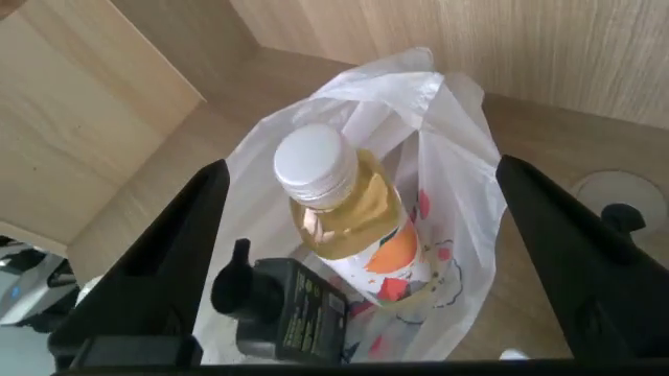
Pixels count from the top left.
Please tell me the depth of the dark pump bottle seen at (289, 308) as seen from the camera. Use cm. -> About 21.5 centimeters.
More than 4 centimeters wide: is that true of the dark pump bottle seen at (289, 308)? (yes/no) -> yes
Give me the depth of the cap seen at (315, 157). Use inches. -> 6.4 inches, roughly.
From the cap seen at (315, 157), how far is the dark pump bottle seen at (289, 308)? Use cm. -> About 10.7 centimeters apart.
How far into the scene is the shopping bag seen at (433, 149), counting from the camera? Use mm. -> Maybe 282 millimeters.
